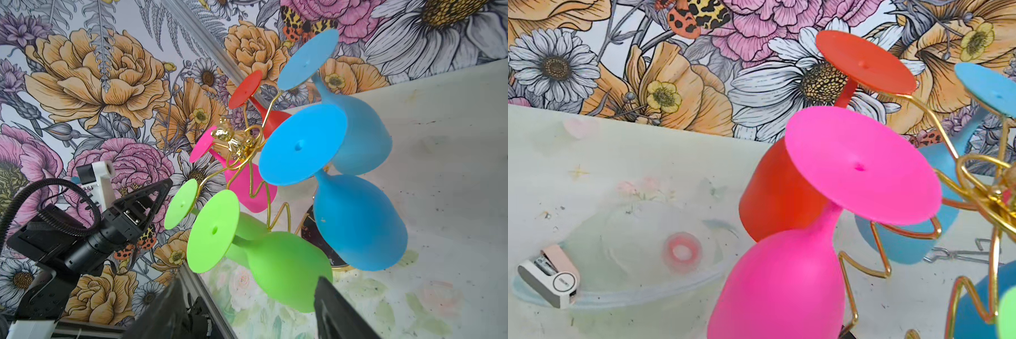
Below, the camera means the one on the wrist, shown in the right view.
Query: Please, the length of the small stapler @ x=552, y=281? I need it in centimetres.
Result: 6.0 centimetres.
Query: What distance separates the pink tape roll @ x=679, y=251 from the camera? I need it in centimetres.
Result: 47.7 centimetres.
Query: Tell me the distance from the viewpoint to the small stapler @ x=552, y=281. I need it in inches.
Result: 15.0 inches.
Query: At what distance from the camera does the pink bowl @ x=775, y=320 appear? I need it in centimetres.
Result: 21.0 centimetres.
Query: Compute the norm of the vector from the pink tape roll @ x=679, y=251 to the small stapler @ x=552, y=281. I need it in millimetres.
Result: 150 millimetres.
